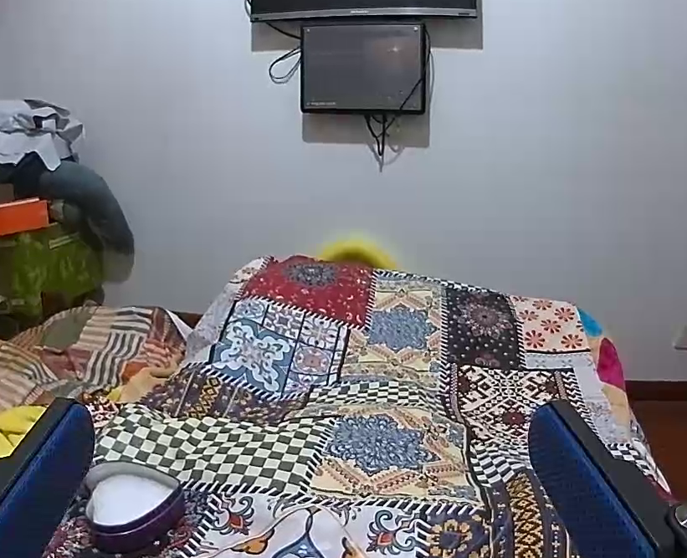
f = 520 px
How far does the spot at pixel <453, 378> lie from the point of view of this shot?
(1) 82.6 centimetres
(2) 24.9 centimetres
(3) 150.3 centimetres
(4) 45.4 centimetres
1
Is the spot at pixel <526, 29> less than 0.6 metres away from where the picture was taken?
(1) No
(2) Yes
1
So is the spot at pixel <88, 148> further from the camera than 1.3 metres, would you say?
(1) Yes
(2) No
1
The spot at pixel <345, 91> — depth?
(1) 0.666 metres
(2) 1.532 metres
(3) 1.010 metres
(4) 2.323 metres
2
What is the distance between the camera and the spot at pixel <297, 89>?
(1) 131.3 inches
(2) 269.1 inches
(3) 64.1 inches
3
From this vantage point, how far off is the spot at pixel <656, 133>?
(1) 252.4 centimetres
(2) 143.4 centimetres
2
